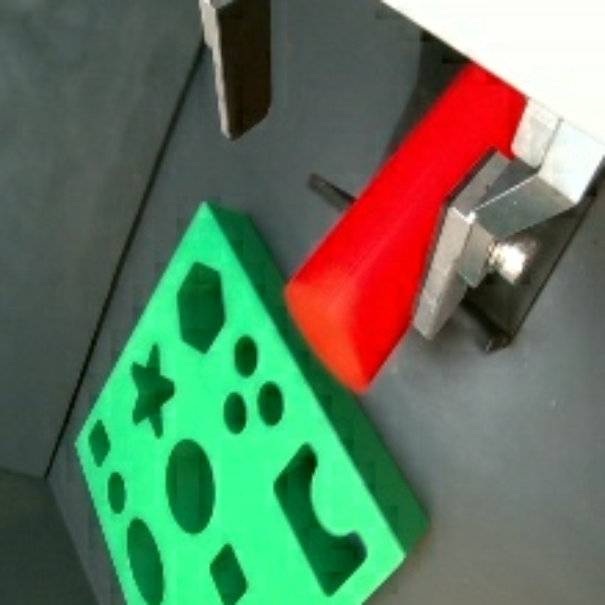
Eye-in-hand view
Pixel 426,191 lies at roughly 19 centimeters from the camera.
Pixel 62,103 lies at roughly 39 centimeters from the camera.
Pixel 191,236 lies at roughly 33 centimeters from the camera.
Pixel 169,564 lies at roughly 34 centimeters from the camera.
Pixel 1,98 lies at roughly 38 centimeters from the camera.
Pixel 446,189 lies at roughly 19 centimeters from the camera.
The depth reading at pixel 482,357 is 27 centimeters.
